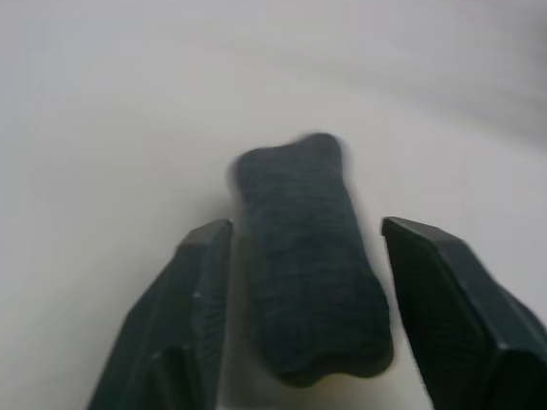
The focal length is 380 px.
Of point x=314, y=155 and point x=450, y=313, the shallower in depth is point x=450, y=313.
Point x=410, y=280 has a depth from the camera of 0.085 m.
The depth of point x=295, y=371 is 0.082 m.
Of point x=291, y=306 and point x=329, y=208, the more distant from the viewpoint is point x=329, y=208.
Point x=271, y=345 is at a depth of 0.085 m.
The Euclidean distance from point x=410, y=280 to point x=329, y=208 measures 0.034 m.
